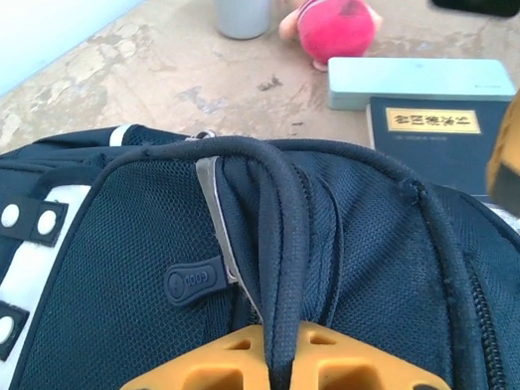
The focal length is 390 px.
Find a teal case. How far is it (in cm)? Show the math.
Pixel: (359, 79)
Endpoints: (328, 84), (512, 84)
Size in pixels = 512 − 328 = 184 px
Real size ≈ 19.6 cm
Distance = focal length × real size ÷ size in pixels = 390 × 19.6 ÷ 184 = 41.5 cm
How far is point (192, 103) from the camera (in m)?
0.44
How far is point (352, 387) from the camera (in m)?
0.07
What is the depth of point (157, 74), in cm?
47.1
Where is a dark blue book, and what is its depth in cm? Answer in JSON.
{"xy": [442, 138], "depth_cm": 38.2}
